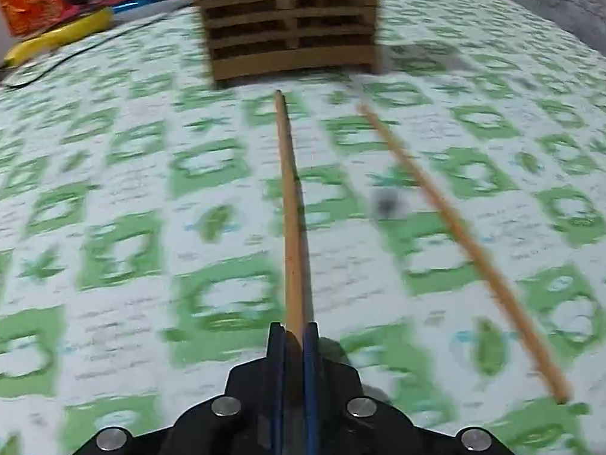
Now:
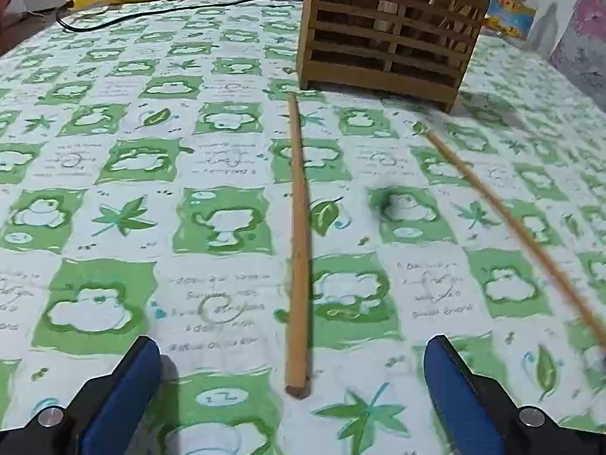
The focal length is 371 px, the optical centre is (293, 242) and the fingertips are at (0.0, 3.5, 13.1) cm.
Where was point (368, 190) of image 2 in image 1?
[267, 182]
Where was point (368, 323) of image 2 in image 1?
[257, 329]
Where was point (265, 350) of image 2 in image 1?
[152, 370]
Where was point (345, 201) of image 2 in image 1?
[242, 200]
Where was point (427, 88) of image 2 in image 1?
[342, 53]
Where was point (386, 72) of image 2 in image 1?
[294, 49]
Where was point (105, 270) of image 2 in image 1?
[27, 319]
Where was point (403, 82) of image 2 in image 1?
[315, 55]
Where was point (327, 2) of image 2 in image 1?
out of view
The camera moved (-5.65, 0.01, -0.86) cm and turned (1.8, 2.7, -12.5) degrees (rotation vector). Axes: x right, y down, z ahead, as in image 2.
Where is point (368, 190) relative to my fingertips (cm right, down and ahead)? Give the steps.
Match in image 1: (267, 182)
Lens distortion: small
Without the rotation = (267, 182) rotated by (-1.8, -2.7, 12.5) degrees = (262, 188)
Shift in x = 262 - 368 = -106 px
Pixels from centre = 262 - 293 = -31 px
Depth = (focal length * move right - pixels from centre * move ahead) / shift = (371 * (-5.65) - (-31) * (-0.86)) / (-106) = (-2096.15 - 26.66) / (-106) = -2122.81 / (-106) = 20.0 cm
Right of the camera = (x - centre x) * depth / focal length = (368 - 293) * 20.0 / 371 = 4.0 cm
Down from the camera = (y - centre y) * depth / focal length = (190 - 242) * 20.0 / 371 = -2.8 cm
From the fingertips = (right, down, depth) - fingertips = (4.0, -2.8, 20.0) - (0.0, 3.5, 13.1) = (4.0, -6.3, 6.9) cm
Would the fingertips close on that exact spot? no
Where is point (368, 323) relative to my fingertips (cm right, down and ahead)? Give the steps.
Match in image 1: (257, 329)
Lens distortion: small
Without the rotation = (257, 329) rotated by (-1.8, -2.7, 12.5) degrees = (219, 330)
Shift in x = 219 - 368 = -149 px
Pixels from centre = 219 - 293 = -74 px
Depth = (focal length * move right - pixels from centre * move ahead) / shift = (371 * (-5.65) - (-74) * (-0.86)) / (-149) = (-2096.15 - 63.64) / (-149) = -2159.79 / (-149) = 14.5 cm
Right of the camera ~ 3.0 cm
Down from the camera ~ 3.3 cm
From the fingertips = (right, down, depth) - fingertips = (3.0, 3.3, 14.5) - (0.0, 3.5, 13.1) = (3.0, -0.2, 1.4) cm
Would the fingertips close on that exact spot? maybe
